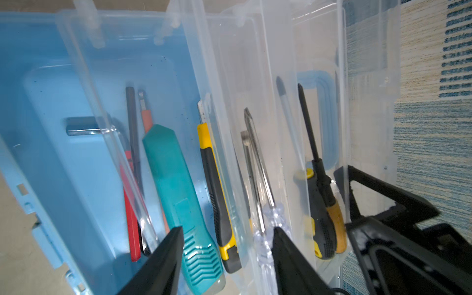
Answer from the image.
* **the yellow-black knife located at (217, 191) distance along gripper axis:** 56 mm.
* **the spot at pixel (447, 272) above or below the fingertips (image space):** Below.
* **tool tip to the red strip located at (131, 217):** 157 mm.
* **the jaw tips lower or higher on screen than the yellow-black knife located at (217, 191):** Lower.
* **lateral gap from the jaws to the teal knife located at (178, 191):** 39 mm left.
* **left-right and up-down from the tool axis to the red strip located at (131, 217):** 112 mm left / 76 mm down.
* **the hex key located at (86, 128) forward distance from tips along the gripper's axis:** 100 mm.
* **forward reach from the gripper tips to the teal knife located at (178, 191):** 44 mm.
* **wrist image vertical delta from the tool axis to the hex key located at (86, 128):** 22 mm up.
